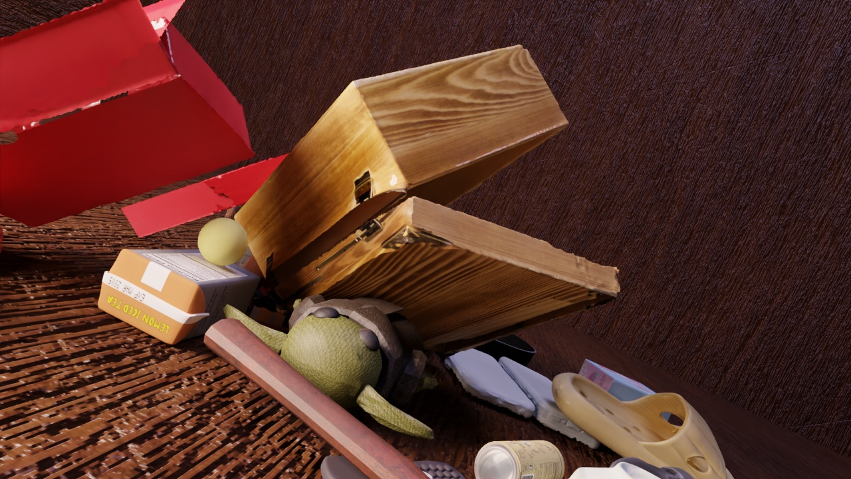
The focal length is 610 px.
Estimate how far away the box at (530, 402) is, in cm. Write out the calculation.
Edge pixels: (456, 376), (595, 438)
Real size: about 19.5 cm
Size in the image = sqrt((595 - 456)^2 + (438 - 376)^2) = 152 px
Depth = focal length * real size / size in the image = 610 * 19.5 / 152 = 78.3 cm
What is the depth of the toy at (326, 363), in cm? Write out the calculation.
Edge pixels: (223, 309), (432, 438)
Real size: about 19.8 cm
Size in the image = sqrt((432 - 223)^2 + (438 - 309)^2) = 246 px
Depth = focal length * real size / size in the image = 610 * 19.8 / 246 = 49.1 cm
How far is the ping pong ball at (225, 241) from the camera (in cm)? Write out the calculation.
Edge pixels: (197, 241), (247, 241)
Real size: about 4.2 cm
Size in the image = 247 - 197 = 50 px
Depth = focal length * real size / size in the image = 610 * 4.2 / 50 = 51.2 cm
